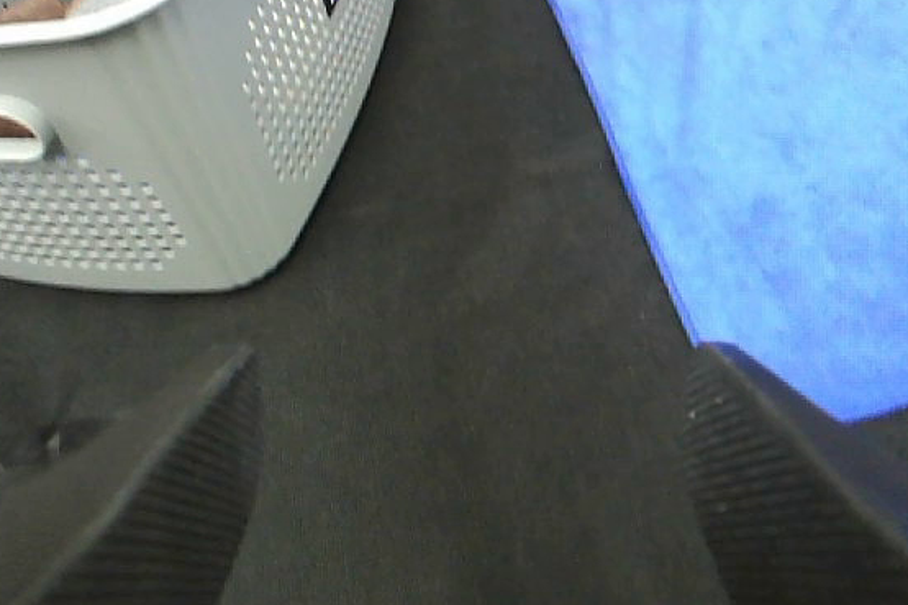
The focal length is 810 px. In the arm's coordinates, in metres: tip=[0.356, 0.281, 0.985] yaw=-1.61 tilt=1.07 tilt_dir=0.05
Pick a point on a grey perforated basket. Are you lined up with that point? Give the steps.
Grey perforated basket: at (190, 109)
Going straight down, the gripper lands: below the image
Error right in the image ≈ -0.136 m
Error up in the image ≈ 0.196 m
Image right, in the arm's axes = (cos(yaw), sin(yaw)) = (cos(-1.61), sin(-1.61)) = (-0.039, -0.999)
Image up, in the arm's axes = (-sin(yaw), cos(yaw)) = (0.999, -0.039)
Move = error right × image right + error up × image up = -0.136 × (-0.039, -0.999) + 0.196 × (0.999, -0.039) = (0.201, 0.128) m
Target = tip + move = (0.356, 0.281) + (0.201, 0.128) = (0.557, 0.409) m
Length of the move = √(0.201² + 0.128²) = 0.238 m
Lined up (within 0.02 m)? 0.238 ≥ 0.02, so no
